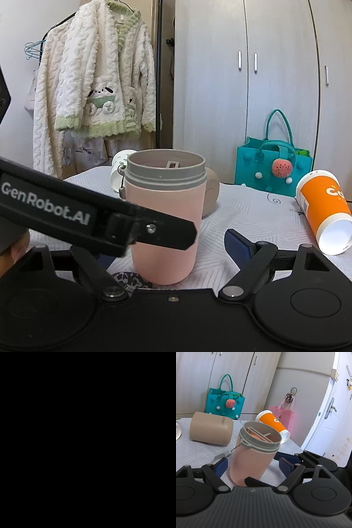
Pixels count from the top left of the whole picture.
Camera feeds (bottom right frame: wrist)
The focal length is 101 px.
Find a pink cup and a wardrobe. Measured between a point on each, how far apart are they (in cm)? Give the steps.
Pink cup: at (255, 452), depth ≈ 12.4 cm
Wardrobe: at (199, 379), depth ≈ 64.7 cm
Offset across the image ≈ 64.8 cm
Depth offset = 64.7 - 12.4 = 52.3 cm
Straight-line distance = √(offset across the image² + depth offset²) = √(64.8² + 52.3²) = 83.3 cm
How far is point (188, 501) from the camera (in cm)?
4.1
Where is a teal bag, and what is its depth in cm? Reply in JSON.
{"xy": [224, 404], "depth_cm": 71.6}
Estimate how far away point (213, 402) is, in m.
0.658
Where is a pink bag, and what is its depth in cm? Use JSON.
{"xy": [282, 417], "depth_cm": 92.0}
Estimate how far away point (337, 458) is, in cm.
113.9
